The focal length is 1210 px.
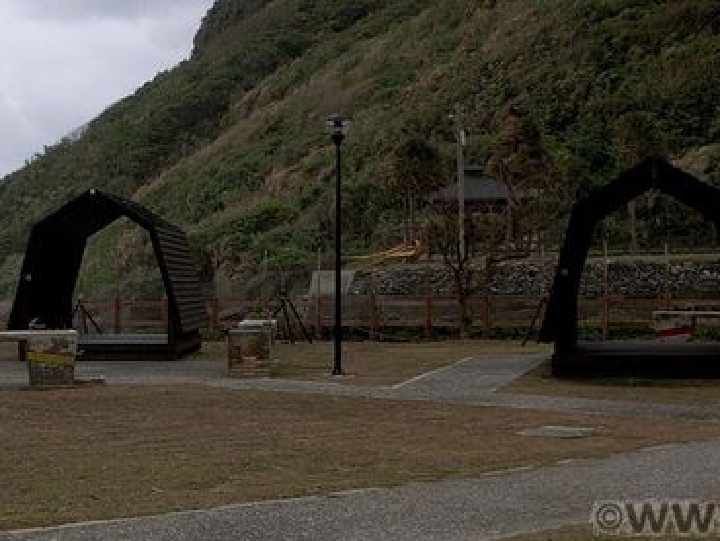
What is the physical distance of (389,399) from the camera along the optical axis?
1713 cm

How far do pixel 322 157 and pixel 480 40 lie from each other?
40.8 feet

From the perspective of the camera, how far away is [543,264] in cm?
3776

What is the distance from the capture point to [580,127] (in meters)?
52.4

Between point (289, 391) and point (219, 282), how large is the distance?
28474 millimetres

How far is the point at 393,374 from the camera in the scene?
21798 mm

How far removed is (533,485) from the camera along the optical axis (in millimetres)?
9668

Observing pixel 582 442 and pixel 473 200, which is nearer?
pixel 582 442

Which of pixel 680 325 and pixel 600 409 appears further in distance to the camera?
pixel 680 325

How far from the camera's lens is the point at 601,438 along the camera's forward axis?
1269cm

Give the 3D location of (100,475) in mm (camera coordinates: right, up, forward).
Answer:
(-2246, -1775, 10195)

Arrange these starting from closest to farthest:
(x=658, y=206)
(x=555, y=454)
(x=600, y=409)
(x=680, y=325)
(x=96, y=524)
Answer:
(x=96, y=524), (x=555, y=454), (x=600, y=409), (x=680, y=325), (x=658, y=206)

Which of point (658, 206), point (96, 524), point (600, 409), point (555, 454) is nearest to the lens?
point (96, 524)

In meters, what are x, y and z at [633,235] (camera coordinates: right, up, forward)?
(8.64, 1.07, 40.19)

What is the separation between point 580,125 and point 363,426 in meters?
40.5

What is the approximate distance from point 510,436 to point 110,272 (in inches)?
1947

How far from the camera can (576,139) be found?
51516 millimetres

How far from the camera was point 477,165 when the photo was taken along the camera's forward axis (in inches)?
2107

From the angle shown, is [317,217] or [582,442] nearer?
[582,442]

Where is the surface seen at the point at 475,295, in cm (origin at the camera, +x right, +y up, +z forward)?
(319, -75, 3488)

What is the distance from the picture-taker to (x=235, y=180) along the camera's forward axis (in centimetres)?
6554

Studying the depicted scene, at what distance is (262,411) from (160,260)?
1156 centimetres

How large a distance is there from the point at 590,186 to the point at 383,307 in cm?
1670
